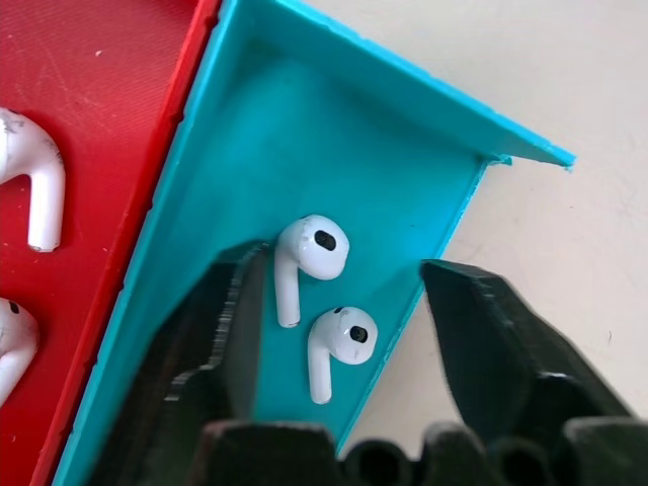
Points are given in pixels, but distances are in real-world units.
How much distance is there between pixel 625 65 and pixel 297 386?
13.0 centimetres

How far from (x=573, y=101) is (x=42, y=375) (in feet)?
0.54

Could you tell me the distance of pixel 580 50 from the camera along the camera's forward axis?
109mm

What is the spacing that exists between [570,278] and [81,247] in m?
0.14

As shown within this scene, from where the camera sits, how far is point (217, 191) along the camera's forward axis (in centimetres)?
10.3

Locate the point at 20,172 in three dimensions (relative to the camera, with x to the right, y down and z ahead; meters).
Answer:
(-0.066, -0.016, 0.091)

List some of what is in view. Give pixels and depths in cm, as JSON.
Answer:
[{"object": "ribbed blue tray", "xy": [304, 132], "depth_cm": 10.3}]

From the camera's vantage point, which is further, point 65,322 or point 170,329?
point 65,322

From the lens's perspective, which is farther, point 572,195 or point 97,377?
point 572,195

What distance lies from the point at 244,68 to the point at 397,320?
0.08m

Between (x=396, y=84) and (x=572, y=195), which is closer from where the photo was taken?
(x=396, y=84)

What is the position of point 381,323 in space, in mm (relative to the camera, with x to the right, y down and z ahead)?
(19, 24, 118)

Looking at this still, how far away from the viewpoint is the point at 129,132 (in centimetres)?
9.9

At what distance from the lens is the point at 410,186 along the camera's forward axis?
0.366ft

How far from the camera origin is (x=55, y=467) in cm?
9.3

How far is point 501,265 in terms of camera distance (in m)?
0.12

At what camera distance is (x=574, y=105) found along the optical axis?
0.11 m

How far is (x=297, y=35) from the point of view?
8.0cm
